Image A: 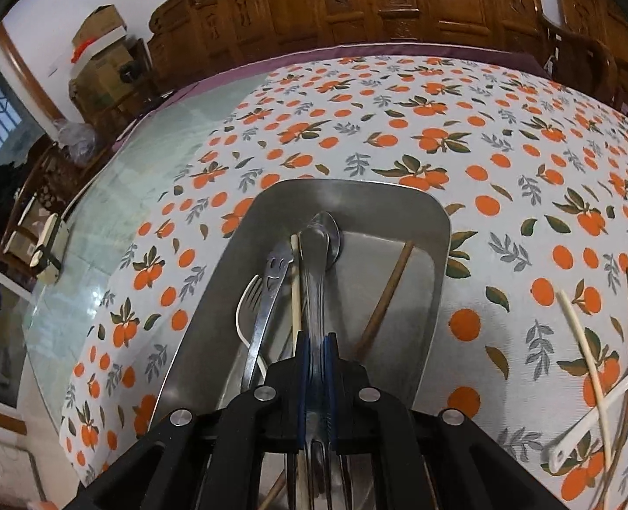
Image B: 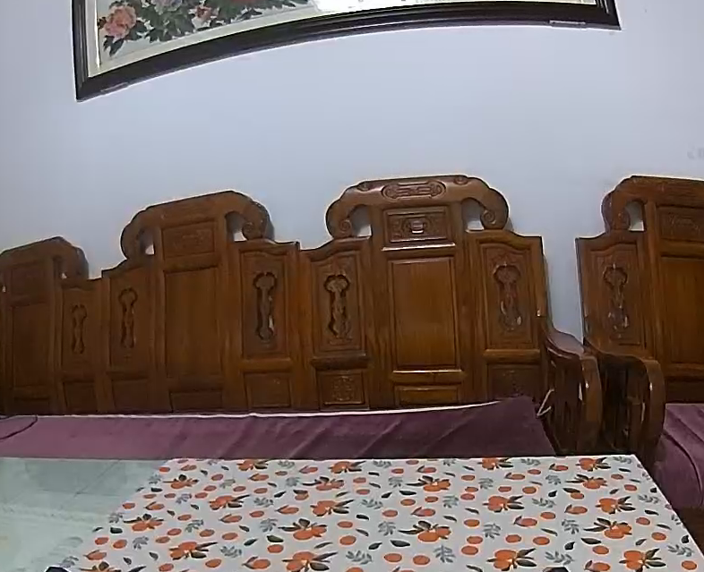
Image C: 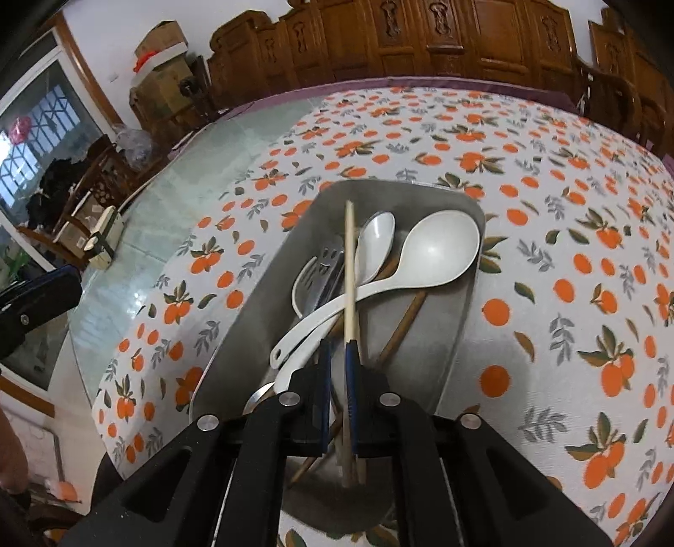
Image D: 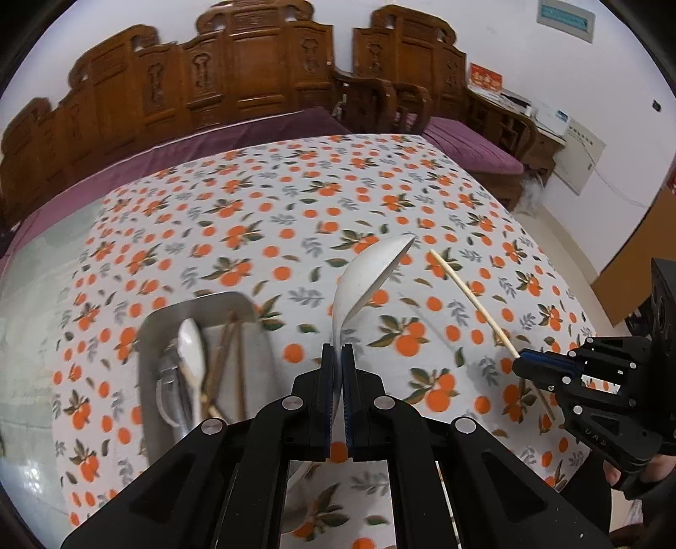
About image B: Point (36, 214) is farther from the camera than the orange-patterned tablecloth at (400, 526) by 120.1 centimeters.
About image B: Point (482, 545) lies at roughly 61.4 centimeters from the camera.
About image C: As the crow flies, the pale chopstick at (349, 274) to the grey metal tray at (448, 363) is 8.7 centimeters.
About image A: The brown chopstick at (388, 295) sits 16.7 centimeters from the camera.
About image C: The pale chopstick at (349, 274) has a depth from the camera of 17.0 centimeters.
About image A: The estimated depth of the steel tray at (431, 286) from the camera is 16.3 centimeters.
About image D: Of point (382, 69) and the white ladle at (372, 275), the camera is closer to the white ladle at (372, 275).
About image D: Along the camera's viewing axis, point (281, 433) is 6.7 centimeters out.
